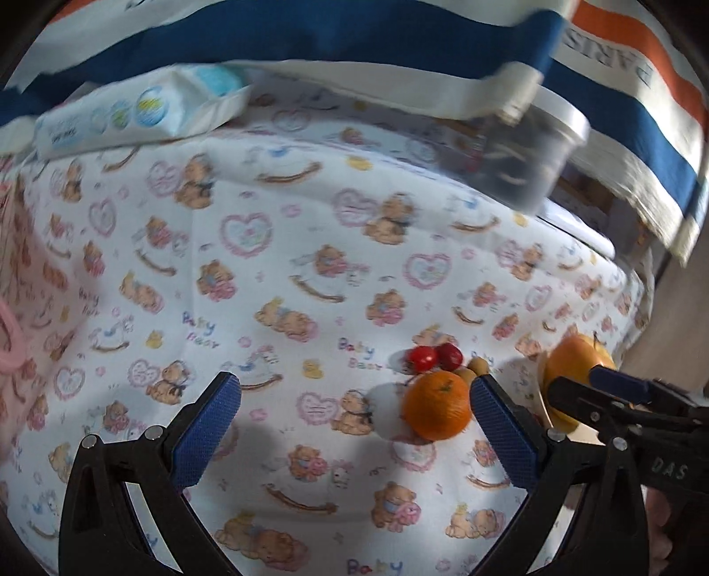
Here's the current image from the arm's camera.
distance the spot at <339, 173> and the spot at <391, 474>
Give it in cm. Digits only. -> 18.8
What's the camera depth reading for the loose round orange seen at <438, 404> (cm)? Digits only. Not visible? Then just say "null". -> 15.7
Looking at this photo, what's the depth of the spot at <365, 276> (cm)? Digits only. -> 19.5
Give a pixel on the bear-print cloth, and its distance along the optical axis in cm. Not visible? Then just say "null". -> <310, 212>, 16.6 cm
